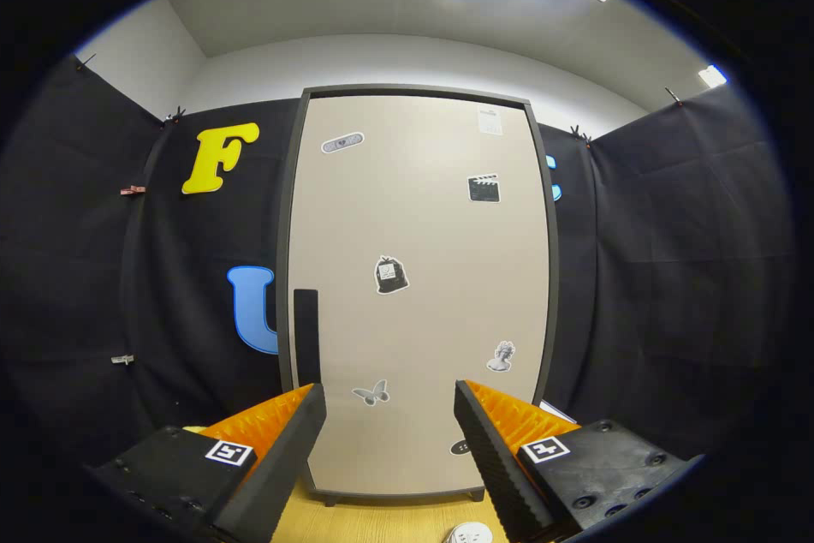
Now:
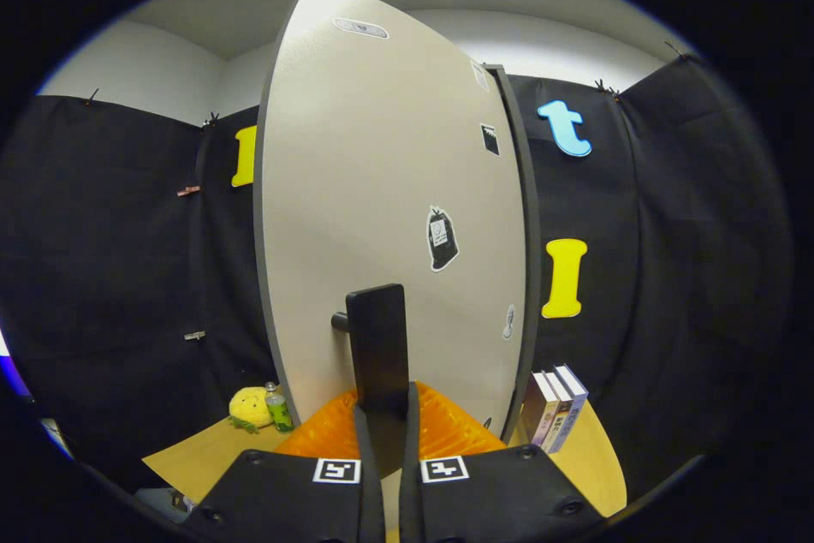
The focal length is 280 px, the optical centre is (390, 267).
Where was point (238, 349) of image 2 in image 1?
[171, 380]
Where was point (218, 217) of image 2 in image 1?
[160, 226]
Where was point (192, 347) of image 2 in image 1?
[119, 372]
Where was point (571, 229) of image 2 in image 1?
hidden
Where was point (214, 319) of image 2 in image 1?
[144, 342]
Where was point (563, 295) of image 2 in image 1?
hidden
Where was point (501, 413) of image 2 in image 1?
hidden
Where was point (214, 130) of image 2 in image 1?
[175, 127]
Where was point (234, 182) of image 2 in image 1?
[184, 189]
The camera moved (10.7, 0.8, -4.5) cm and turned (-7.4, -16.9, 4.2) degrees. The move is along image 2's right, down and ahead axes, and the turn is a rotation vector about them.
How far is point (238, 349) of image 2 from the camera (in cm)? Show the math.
Match in image 1: (171, 380)
Lens distortion: too large to triangulate
Depth by eye ≈ 97.3 cm
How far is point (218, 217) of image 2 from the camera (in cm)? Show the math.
Match in image 1: (160, 226)
Lens distortion: too large to triangulate
Depth by eye ≈ 95.0 cm
